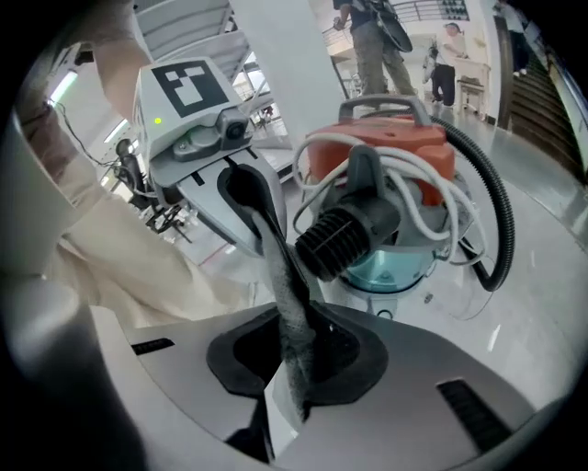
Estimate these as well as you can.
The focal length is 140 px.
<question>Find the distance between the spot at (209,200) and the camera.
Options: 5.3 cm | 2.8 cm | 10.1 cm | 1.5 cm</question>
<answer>10.1 cm</answer>
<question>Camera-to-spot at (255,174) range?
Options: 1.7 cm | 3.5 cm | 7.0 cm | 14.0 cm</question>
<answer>14.0 cm</answer>
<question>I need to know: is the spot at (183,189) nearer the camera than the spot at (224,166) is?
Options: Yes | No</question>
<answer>Yes</answer>
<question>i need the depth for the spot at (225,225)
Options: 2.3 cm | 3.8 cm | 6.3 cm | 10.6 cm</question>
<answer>10.6 cm</answer>
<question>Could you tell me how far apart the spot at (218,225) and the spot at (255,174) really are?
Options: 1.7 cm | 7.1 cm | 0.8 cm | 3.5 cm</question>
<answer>7.1 cm</answer>
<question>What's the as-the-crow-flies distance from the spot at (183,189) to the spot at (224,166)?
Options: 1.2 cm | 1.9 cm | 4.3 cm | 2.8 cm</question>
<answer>4.3 cm</answer>
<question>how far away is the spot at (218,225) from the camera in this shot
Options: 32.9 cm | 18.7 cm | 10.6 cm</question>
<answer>10.6 cm</answer>
